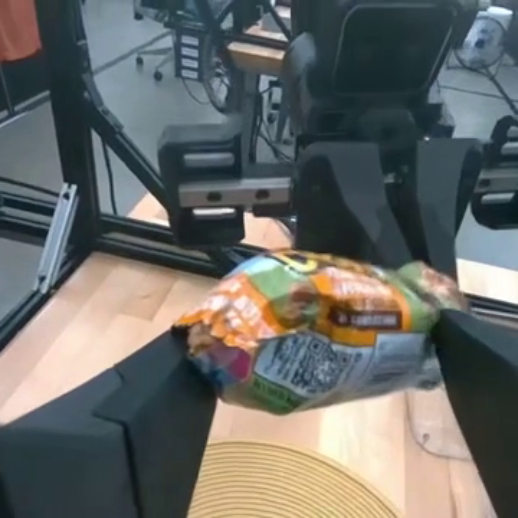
Question: Along the viewing direction, how far away is the bar located at (320, 327)?
Answer: It's about 9.7 centimeters away.

Question: For a two-finger grasp, how wide is the bar located at (320, 327)?
Answer: It measures about 3.5 centimeters.

